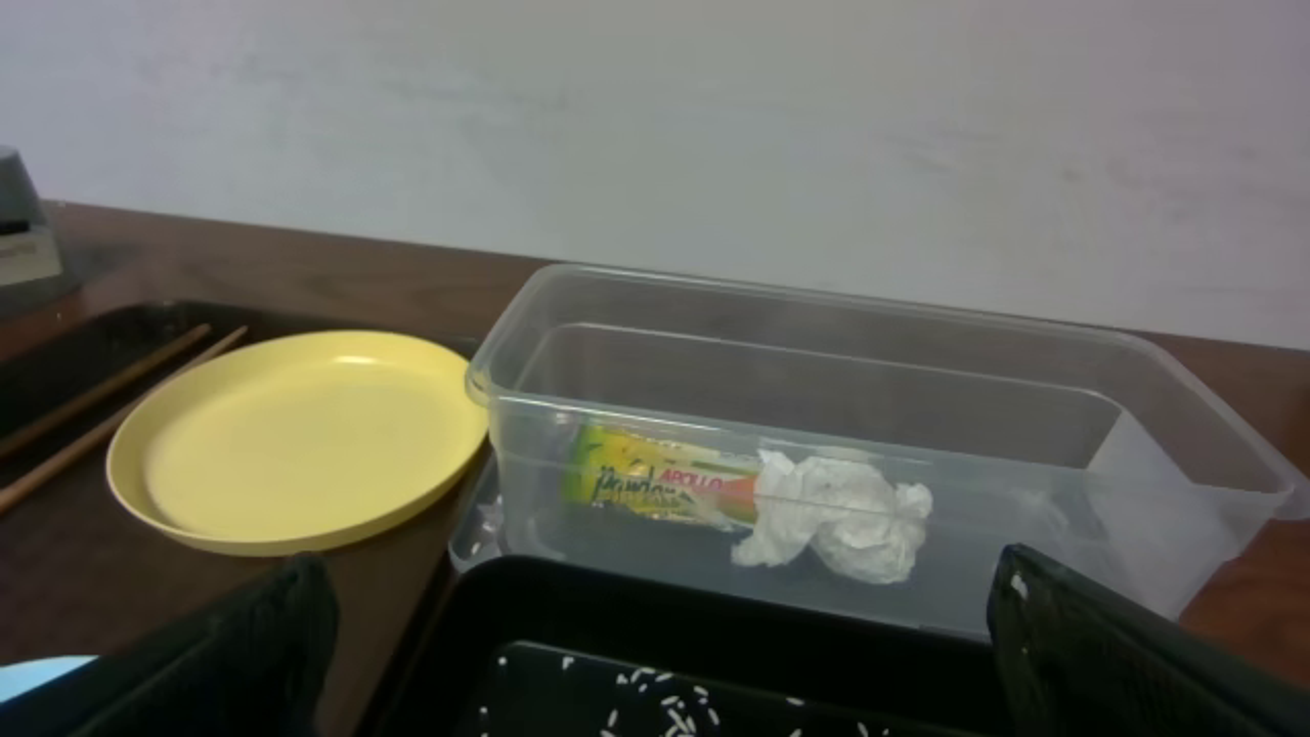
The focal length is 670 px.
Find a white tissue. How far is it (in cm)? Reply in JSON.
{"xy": [830, 504], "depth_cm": 25.9}
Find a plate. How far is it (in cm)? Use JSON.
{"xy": [312, 437], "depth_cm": 36.7}
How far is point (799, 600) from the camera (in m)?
0.288
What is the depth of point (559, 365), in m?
0.353
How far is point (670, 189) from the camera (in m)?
0.583
